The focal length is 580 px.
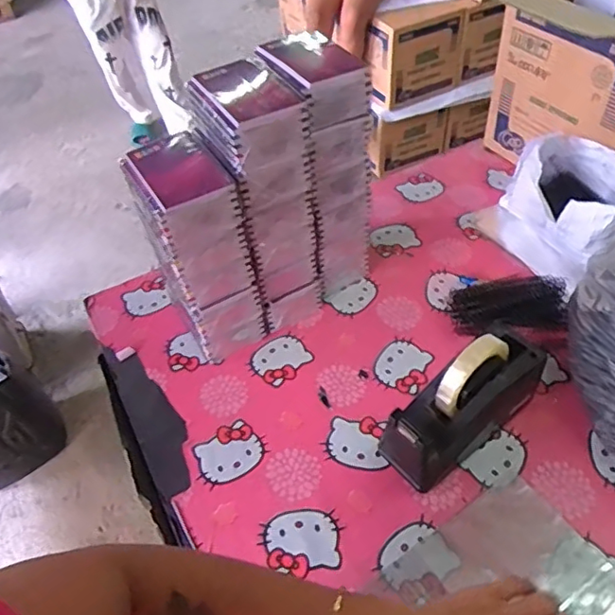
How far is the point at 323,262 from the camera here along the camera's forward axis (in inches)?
33.81

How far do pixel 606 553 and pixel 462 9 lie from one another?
2.11m

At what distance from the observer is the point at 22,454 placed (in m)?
1.72

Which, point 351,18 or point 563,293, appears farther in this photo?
point 351,18

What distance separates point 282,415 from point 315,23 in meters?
2.10

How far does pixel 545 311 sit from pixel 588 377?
6.72 inches

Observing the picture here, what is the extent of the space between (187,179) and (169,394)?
0.989 feet

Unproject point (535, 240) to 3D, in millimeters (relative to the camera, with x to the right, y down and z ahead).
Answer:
(372, -109, 951)

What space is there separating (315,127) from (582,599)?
1.929 ft

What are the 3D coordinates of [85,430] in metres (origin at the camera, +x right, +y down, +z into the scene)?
(-0.706, 0.393, 1.858)

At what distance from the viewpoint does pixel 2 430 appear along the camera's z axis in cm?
161.6

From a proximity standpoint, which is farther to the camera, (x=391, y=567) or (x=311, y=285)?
(x=311, y=285)

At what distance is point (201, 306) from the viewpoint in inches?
29.54

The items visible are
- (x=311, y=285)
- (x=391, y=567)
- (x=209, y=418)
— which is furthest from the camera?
(x=311, y=285)

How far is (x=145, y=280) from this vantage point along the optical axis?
3.186ft

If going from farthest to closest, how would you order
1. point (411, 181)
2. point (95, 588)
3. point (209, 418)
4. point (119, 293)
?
1. point (411, 181)
2. point (119, 293)
3. point (209, 418)
4. point (95, 588)

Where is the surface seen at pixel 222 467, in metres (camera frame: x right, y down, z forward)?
(-0.105, 0.199, 0.726)

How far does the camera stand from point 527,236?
97.7 centimetres

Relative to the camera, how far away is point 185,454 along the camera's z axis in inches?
29.08

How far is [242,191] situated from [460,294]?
35.5cm

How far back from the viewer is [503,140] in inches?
44.03

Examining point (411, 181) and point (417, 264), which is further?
point (411, 181)

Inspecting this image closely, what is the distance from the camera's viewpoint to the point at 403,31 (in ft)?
7.09
